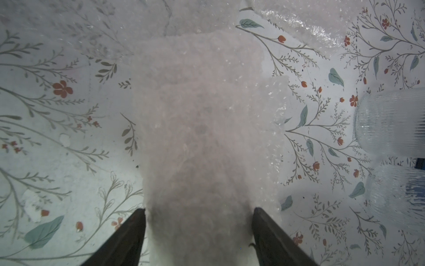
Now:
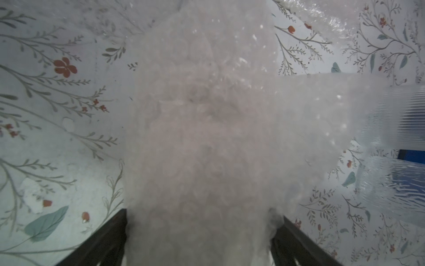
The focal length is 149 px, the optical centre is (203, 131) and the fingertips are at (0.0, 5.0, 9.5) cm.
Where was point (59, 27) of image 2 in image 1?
[58, 54]
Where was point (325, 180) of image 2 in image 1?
[328, 191]
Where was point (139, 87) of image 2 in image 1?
[128, 103]
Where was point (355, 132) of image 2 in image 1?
[360, 139]
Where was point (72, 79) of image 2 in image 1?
[68, 99]
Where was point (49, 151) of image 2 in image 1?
[47, 165]
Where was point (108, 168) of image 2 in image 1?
[100, 180]
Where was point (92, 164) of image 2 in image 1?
[85, 176]
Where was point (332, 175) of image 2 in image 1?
[337, 185]
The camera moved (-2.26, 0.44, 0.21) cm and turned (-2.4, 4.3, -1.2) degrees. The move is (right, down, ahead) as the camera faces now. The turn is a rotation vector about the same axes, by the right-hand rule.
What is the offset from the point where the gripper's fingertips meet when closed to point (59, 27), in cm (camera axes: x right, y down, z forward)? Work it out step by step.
Match in image 1: (58, 54)
Lens distortion: small
Corrected for the turn = (58, 54) rotated by (2.4, -4.3, 1.2) degrees = (32, 36)
Disparity in x = 32 − 59 = -27 px
Pixels from centre = 32 − 203 = -171 px
Depth = (focal length × move right − pixels from centre × move ahead) / disparity = (149 × (-2.26) − (-171) × 0.21) / (-27) = (-336.74 − (-35.91)) / (-27) = -300.83 / (-27) = 11.1 cm
Right of the camera ≈ -10.8 cm
Down from the camera ≈ -7.3 cm
Offset = (right, down, depth) − fingertips = (-10.8, -7.3, 11.1) − (0.0, 5.0, 9.5) = (-10.8, -12.3, 1.6) cm
If I closed now, would that point be between the fingertips? no
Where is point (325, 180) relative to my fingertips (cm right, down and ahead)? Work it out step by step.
Match in image 1: (328, 191)
Lens distortion: small
Corrected for the turn = (328, 191) rotated by (2.4, -4.3, 1.2) degrees = (307, 183)
Disparity in x = 307 − 325 = -18 px
Pixels from centre = 307 − 203 = 104 px
Depth = (focal length × move right − pixels from centre × move ahead) / disparity = (149 × (-2.26) − 104 × 0.21) / (-18) = (-336.74 − 21.84) / (-18) = -358.58 / (-18) = 19.9 cm
Right of the camera ≈ 16.4 cm
Down from the camera ≈ 6.1 cm
Offset = (right, down, depth) − fingertips = (16.4, 6.1, 19.9) − (0.0, 5.0, 9.5) = (16.4, 1.1, 10.4) cm
If I closed now, would that point be between the fingertips? no
